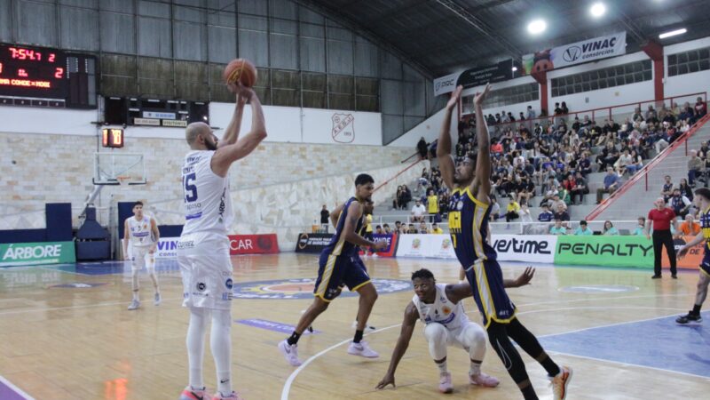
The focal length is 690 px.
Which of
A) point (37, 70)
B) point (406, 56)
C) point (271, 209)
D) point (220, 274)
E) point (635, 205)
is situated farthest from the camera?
point (406, 56)

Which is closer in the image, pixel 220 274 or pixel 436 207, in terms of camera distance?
pixel 220 274

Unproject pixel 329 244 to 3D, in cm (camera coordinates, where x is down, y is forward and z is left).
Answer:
(56, 860, 31)

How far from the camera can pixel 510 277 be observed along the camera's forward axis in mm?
16891

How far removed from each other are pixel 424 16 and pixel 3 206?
71.5 feet

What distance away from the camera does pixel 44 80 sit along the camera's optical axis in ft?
94.3

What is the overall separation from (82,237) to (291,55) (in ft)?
49.8

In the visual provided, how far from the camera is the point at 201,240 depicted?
18.5ft

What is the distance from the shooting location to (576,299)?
12.9 meters

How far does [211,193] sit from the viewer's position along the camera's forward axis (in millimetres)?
5734

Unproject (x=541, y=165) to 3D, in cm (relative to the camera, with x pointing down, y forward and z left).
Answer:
(-145, 2942, -795)

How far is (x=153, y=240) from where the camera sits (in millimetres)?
13977

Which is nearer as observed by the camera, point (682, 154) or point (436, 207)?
point (682, 154)

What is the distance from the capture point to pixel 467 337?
657cm

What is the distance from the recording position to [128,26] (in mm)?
33219

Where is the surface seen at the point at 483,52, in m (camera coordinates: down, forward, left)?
(-7.83, 36.88, -6.84)

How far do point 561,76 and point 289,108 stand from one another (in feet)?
46.4

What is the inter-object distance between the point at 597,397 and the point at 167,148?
29.7 meters

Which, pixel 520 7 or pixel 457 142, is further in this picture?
pixel 457 142

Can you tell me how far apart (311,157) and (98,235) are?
1267 centimetres

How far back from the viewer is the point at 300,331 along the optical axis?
785 cm

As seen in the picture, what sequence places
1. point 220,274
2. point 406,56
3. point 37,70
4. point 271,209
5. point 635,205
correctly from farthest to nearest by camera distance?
point 406,56, point 271,209, point 37,70, point 635,205, point 220,274

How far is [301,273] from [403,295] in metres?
6.77
